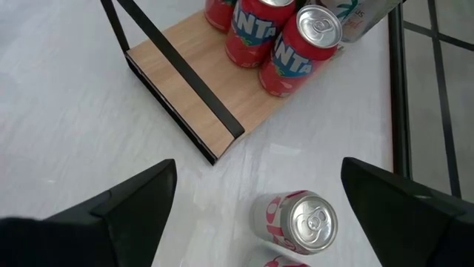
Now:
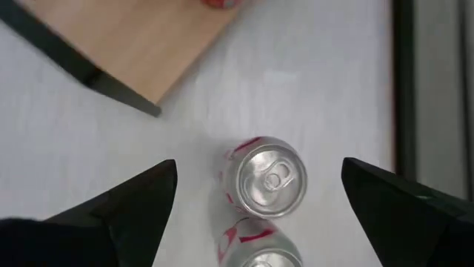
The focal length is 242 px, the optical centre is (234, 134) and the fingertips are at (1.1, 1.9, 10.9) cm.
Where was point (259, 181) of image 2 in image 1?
[306, 223]
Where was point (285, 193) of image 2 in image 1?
[324, 231]
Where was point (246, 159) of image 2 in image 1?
[296, 204]
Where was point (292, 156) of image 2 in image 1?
[327, 204]
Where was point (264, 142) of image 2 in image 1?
[306, 193]
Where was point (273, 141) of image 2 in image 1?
[313, 193]
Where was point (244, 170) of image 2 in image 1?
[294, 213]
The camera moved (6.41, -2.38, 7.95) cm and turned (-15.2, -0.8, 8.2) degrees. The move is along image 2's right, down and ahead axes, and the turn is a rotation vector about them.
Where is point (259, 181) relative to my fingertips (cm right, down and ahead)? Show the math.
Match in image 1: (306, 223)
Lens distortion: small
Without the rotation = (306, 223) rotated by (15.2, 0.8, -8.2) degrees = (313, 145)
Parallax in x = 313 − 259 = 54 px
Pixels from centre = 313 − 234 = 79 px
Depth = (focal length × move right − pixels from centre × move ahead) ÷ parallax = (242 × 6.41 − 79 × 7.95) ÷ 54 = (1551.22 − 628.05) ÷ 54 = 923.17 ÷ 54 = 17.1 cm
Right of the camera = (x − centre x) × depth ÷ focal length = (259 − 234) × 17.1 ÷ 242 = 1.8 cm
Down from the camera = (y − centre y) × depth ÷ focal length = (181 − 134) × 17.1 ÷ 242 = 3.3 cm
From the fingertips = (right, down, depth) − fingertips = (1.8, 3.3, 17.1) − (1.1, 1.9, 10.9) = (0.7, 1.4, 6.2) cm
Between the fingers? no
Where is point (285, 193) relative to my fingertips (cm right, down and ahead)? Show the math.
Match in image 1: (324, 231)
Lens distortion: small
Without the rotation = (324, 231) rotated by (15.2, 0.8, -8.2) degrees = (330, 150)
Parallax in x = 330 − 285 = 45 px
Pixels from centre = 330 − 234 = 96 px
Depth = (focal length × move right − pixels from centre × move ahead) ÷ parallax = (242 × 6.41 − 96 × 7.95) ÷ 45 = (1551.22 − 763.2) ÷ 45 = 788.02 ÷ 45 = 17.5 cm
Right of the camera = (x − centre x) × depth ÷ focal length = (285 − 234) × 17.5 ÷ 242 = 3.7 cm
Down from the camera = (y − centre y) × depth ÷ focal length = (193 − 134) × 17.5 ÷ 242 = 4.3 cm
From the fingertips = (right, down, depth) − fingertips = (3.7, 4.3, 17.5) − (1.1, 1.9, 10.9) = (2.6, 2.4, 6.6) cm
Between the fingers? no
